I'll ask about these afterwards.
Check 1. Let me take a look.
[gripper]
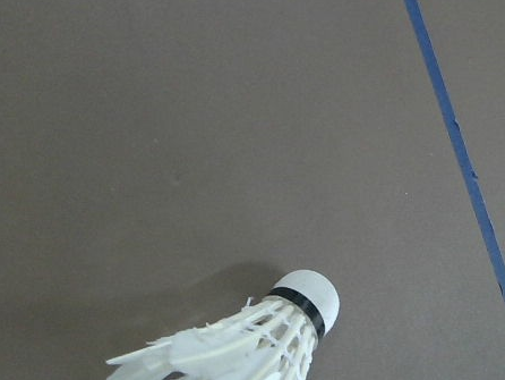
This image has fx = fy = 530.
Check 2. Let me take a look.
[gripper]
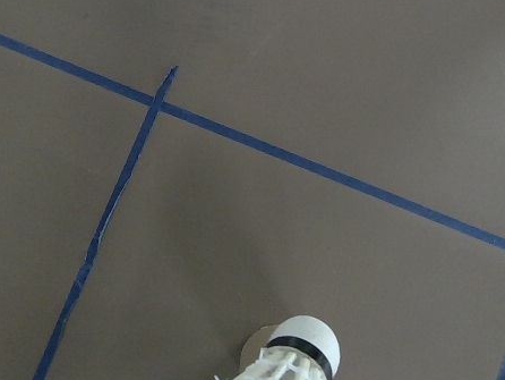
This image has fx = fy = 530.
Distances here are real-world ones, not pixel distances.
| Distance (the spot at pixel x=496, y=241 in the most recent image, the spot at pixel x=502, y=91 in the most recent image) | 14.6 centimeters |
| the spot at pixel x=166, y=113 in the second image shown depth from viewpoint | 50.5 centimeters |
